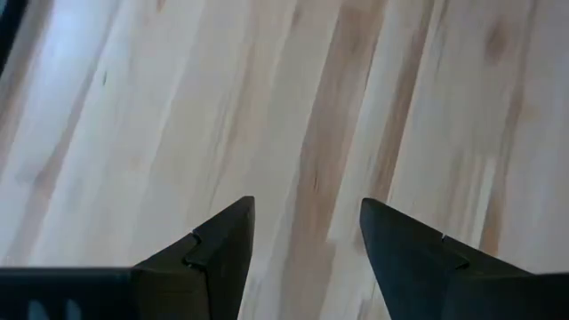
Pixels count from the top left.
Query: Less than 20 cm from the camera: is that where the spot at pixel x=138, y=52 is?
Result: No
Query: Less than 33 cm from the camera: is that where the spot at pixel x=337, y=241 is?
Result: Yes
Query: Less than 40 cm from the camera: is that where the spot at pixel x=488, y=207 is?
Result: Yes
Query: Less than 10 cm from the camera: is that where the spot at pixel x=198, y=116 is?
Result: No
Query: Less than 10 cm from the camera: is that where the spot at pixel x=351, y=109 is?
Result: No
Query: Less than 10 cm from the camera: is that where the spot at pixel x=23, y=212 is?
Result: No
